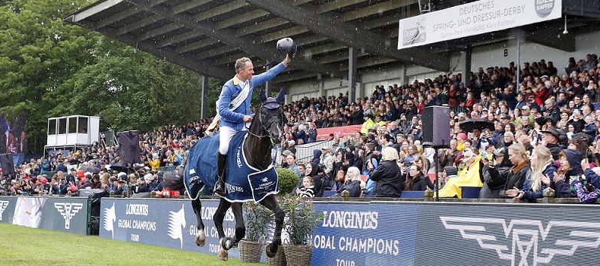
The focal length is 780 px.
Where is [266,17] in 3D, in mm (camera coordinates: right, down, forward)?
(-1367, -4709, 31765)

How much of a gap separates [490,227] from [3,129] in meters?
46.9

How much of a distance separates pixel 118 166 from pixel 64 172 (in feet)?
47.5

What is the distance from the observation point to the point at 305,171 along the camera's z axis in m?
16.9

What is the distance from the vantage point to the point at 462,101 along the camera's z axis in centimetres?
2354

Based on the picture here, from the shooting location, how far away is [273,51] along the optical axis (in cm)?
3464

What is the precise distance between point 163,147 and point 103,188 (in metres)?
12.1

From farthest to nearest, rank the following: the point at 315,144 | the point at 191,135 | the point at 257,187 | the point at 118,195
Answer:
the point at 191,135 > the point at 315,144 > the point at 118,195 > the point at 257,187

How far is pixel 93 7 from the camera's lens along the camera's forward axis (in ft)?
114

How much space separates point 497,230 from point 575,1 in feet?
44.6

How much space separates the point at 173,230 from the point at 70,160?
83.4ft

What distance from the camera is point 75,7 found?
175ft

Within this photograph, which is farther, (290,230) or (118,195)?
(118,195)

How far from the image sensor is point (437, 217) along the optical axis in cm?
925

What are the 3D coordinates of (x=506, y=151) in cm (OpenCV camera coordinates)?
(328, 30, 1237)

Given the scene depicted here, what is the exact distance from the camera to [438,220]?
30.2 feet

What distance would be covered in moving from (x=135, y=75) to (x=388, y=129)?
3042 cm

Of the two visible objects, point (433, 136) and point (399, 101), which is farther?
point (399, 101)

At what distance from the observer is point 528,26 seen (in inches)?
876

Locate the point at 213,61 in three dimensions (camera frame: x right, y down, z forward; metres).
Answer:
(-4.43, -3.64, 40.01)

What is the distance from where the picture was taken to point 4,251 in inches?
525

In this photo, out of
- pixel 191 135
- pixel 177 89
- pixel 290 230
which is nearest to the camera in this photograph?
pixel 290 230

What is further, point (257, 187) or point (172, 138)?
point (172, 138)
